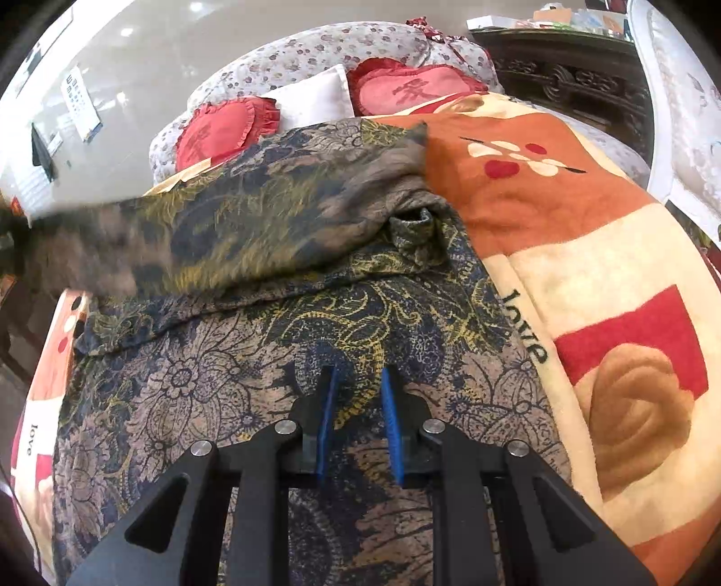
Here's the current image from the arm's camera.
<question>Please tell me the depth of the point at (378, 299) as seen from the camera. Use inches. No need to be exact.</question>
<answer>I'd estimate 6 inches.</answer>
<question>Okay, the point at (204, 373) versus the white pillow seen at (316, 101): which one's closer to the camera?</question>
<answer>Pretty sure it's the point at (204, 373).</answer>
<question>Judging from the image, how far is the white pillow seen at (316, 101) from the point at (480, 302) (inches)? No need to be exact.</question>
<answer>approx 30 inches</answer>
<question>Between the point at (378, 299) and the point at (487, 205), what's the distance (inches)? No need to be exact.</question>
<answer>Close to 5 inches.</answer>
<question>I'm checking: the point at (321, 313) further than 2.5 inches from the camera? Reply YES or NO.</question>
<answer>YES</answer>
